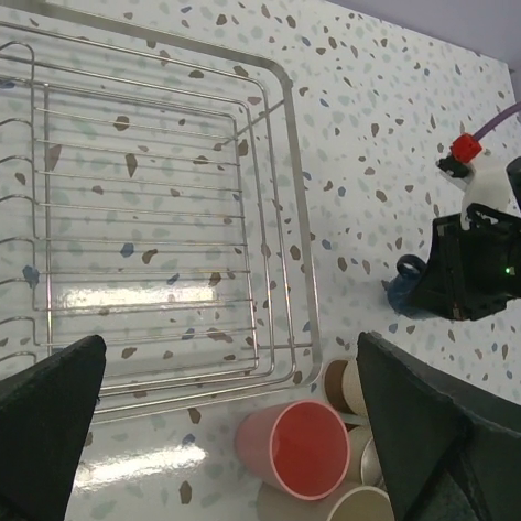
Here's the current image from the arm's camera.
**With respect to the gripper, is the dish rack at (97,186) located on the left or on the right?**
left

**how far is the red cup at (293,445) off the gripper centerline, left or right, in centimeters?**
right: 4.7 centimeters

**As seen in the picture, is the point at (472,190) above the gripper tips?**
yes

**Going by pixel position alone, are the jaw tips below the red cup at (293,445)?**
no

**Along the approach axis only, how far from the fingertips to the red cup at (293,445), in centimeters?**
7.1 centimeters

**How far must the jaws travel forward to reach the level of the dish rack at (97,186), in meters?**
0.260 meters

